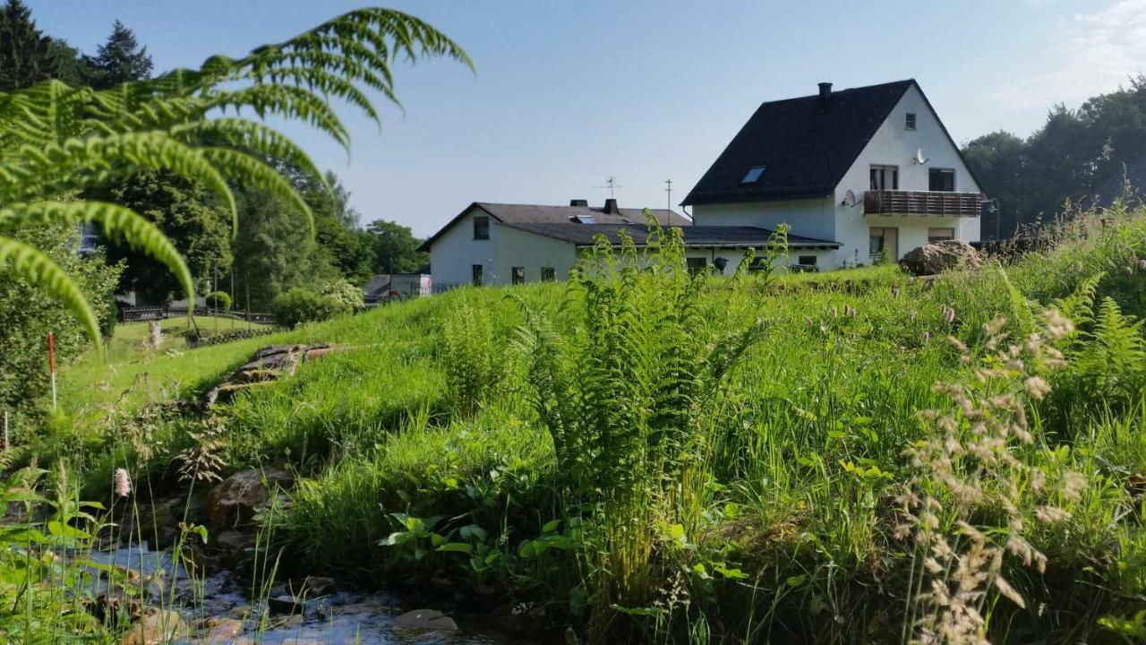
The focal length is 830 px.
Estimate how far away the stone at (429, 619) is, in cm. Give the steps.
Edges: (393, 623), (457, 624)
Physical size ≈ 31.8 cm
Size in pixels = √((457 - 393)² + (624 - 623)²) = 64 px
Depth = focal length · physical size / size in pixels = 830 · 31.8 / 64 = 412.4 cm
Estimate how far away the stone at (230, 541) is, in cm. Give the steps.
Edges: (215, 536), (251, 545)
Physical size ≈ 24.7 cm
Size in pixels = √((251 - 215)² + (545 - 536)²) = 37 px
Depth = focal length · physical size / size in pixels = 830 · 24.7 / 37 = 554.1 cm
